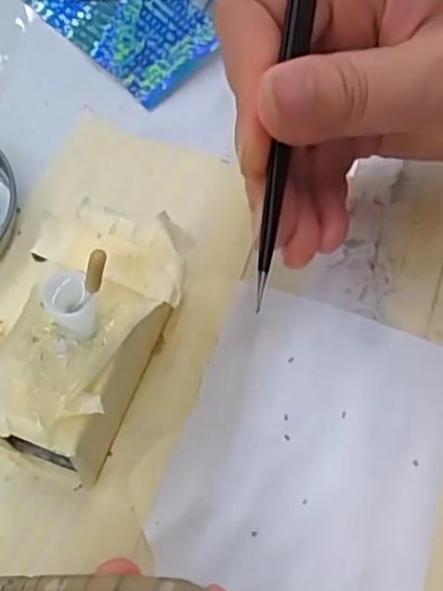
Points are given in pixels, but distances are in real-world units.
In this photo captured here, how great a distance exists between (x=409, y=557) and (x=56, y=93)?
229 mm

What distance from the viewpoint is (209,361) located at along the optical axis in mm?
213

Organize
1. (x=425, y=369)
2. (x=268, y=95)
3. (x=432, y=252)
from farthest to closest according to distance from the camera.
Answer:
(x=432, y=252) → (x=425, y=369) → (x=268, y=95)

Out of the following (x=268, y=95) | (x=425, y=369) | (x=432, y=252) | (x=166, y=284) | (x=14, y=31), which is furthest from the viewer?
(x=14, y=31)

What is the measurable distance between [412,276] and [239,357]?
7.3 centimetres

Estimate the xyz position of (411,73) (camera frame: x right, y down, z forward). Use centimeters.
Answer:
(5.0, -5.6, 17.8)

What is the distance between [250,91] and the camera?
0.592 feet

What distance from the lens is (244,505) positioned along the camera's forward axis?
18.6 cm

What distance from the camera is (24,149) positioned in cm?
26.4

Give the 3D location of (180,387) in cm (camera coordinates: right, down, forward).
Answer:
(-1.4, 3.2, 20.8)

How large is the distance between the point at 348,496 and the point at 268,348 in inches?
2.29

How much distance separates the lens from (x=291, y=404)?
0.672ft

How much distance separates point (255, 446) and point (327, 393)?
32 mm

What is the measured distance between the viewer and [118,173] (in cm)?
25.8

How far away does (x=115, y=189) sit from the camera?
0.835ft

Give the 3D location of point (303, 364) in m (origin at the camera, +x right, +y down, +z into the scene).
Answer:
(0.029, 0.025, 0.213)

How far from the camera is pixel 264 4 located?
0.183m

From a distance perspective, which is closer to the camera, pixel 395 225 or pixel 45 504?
pixel 45 504

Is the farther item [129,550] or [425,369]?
[425,369]

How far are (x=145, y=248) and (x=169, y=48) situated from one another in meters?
0.124

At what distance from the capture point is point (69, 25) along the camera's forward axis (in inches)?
11.71

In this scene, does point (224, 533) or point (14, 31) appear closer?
point (224, 533)
